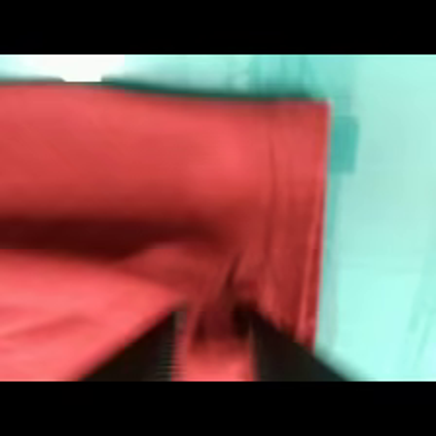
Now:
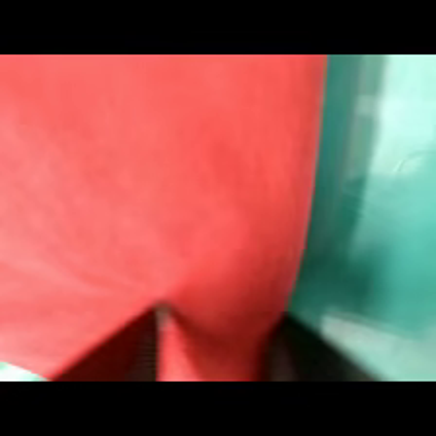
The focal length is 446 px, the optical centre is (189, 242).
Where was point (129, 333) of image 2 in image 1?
on the gripper
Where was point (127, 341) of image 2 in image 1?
on the gripper
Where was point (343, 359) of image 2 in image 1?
on the gripper
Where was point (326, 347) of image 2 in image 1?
on the gripper
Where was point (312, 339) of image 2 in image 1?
on the gripper
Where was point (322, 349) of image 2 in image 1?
on the gripper
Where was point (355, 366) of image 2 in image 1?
on the gripper
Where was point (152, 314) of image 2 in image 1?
on the gripper
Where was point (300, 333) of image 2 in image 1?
on the gripper
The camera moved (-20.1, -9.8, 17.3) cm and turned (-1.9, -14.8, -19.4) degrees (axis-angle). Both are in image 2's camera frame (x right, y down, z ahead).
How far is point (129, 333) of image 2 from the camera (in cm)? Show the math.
Match in image 1: it moves with the camera, so can't triangulate
Depth ≈ 13.3 cm
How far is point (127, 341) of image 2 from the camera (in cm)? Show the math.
Match in image 1: it moves with the camera, so can't triangulate
Depth ≈ 12.7 cm
